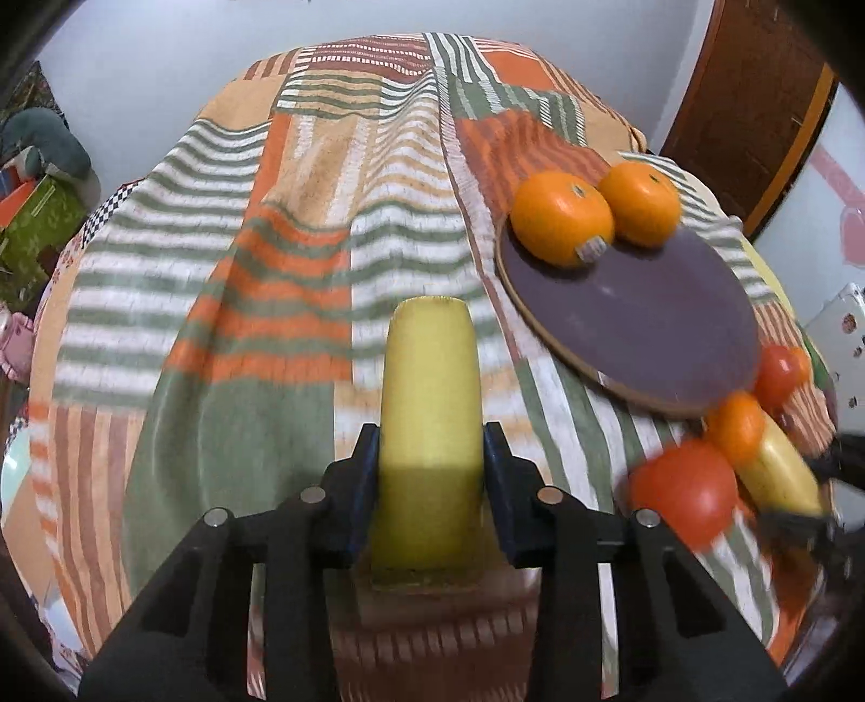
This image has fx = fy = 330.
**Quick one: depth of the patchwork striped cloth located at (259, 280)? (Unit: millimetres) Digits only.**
161

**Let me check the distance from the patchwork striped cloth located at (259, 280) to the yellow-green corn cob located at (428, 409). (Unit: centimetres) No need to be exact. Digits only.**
12

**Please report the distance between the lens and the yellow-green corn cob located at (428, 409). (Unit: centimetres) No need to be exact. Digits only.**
11

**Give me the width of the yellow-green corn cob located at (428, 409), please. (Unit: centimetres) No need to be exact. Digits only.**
3

